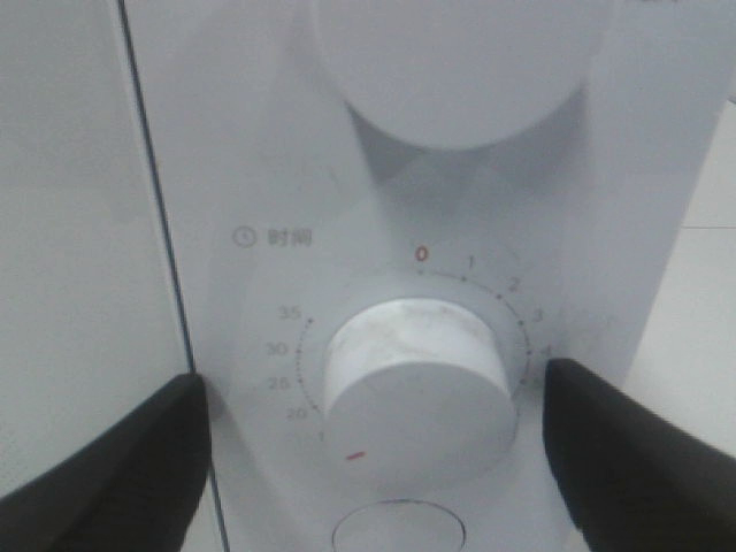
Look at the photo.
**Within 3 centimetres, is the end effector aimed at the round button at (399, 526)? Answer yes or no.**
no

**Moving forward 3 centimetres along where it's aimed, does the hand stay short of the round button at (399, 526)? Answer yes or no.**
no

